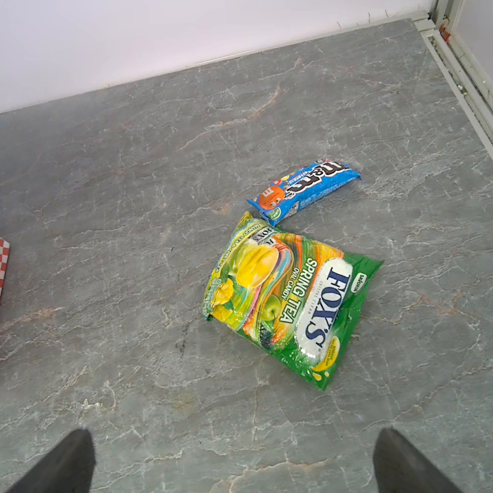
> Is the green packet at pixel 284,290 leftward or rightward of the gripper? Format: JSON
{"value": "right"}
> Tell me the gap between the fingertips and the blue packet at pixel 317,179. Report lengths in metres. Format: JSON
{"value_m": 0.309}
> Suppose you drive the end effector forward by 0.41 m. Would you still come up short of the green packet at pixel 284,290? Format: JSON
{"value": false}
